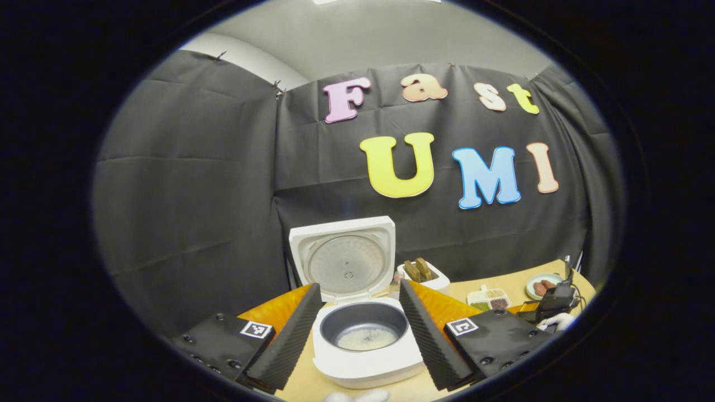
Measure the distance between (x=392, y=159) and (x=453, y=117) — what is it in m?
0.448

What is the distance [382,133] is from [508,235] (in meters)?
0.923

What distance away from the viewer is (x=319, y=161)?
3.056 ft

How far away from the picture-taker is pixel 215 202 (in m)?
0.593

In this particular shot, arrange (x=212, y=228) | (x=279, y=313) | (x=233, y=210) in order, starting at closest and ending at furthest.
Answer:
(x=279, y=313)
(x=212, y=228)
(x=233, y=210)

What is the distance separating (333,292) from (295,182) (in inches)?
27.87

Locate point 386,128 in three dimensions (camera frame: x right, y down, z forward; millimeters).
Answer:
(152, -445, 856)

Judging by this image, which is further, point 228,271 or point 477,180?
point 477,180

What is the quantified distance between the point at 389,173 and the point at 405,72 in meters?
0.802

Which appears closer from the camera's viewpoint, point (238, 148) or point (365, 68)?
point (238, 148)

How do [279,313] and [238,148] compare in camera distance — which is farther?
[238,148]

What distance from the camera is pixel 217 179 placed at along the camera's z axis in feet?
1.990

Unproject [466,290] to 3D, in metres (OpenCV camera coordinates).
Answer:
(0.481, 0.439, 0.591)

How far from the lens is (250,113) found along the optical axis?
2.549ft

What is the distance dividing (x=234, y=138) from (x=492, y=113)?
141.7cm

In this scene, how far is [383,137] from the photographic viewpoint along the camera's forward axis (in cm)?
85.6

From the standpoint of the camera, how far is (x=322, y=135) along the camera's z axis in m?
0.935

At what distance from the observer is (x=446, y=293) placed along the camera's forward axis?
0.459 metres

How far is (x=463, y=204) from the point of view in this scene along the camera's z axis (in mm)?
762

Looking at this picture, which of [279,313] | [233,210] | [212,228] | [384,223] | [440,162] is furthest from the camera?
[440,162]

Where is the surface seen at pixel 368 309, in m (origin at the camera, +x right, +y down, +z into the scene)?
(0.033, 0.366, 0.447)

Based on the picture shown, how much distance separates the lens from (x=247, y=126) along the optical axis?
76.8 centimetres

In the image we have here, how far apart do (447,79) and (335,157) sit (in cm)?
90.3
